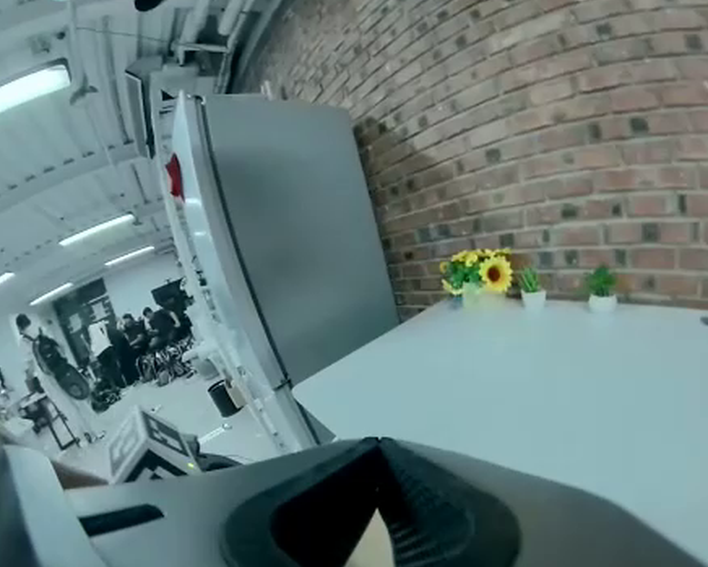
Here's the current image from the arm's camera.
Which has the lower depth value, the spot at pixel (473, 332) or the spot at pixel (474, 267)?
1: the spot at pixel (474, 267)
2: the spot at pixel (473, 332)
2

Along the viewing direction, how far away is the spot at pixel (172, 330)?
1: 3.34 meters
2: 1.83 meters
1

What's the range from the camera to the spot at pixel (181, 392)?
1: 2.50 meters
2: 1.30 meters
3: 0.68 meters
1

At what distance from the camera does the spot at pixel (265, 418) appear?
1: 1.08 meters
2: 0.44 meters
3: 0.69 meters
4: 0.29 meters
1

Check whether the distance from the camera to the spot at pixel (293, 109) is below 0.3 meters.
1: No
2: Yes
1

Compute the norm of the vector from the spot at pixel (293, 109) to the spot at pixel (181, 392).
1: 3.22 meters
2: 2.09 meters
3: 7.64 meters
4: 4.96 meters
1

